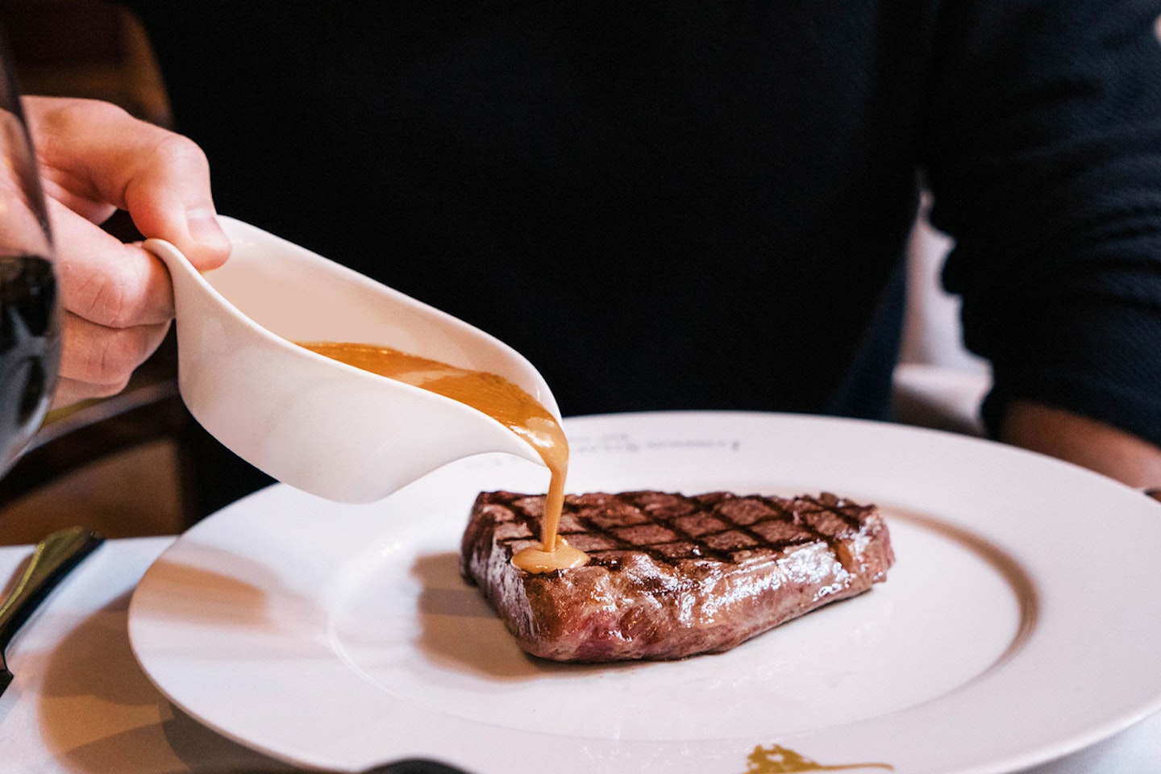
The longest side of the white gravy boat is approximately 0.13 meters.
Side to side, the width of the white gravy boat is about 0.06 meters.
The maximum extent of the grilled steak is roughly 0.14 meters.
